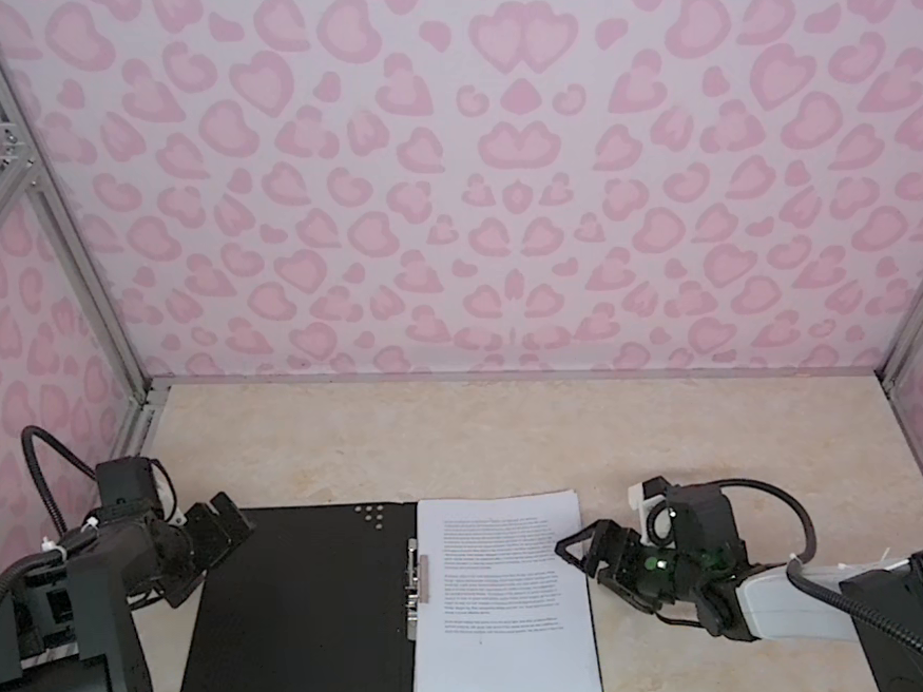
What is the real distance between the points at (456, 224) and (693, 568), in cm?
54.9
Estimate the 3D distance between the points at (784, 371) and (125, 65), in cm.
100.8
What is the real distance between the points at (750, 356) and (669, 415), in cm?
18.0
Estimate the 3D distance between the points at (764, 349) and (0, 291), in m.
1.061
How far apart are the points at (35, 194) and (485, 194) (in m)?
0.566
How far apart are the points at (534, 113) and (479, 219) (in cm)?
16.0
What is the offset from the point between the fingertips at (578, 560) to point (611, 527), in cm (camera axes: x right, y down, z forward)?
2.6, -4.9, -8.3
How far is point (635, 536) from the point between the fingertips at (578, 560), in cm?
10.7
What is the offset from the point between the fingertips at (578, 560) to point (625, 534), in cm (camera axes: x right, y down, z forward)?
4.0, -4.3, -9.3
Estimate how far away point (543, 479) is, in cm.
111.3
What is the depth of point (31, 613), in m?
0.551
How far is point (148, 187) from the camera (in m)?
1.017
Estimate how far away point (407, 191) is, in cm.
102.8
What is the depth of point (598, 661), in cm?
92.7
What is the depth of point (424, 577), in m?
0.991
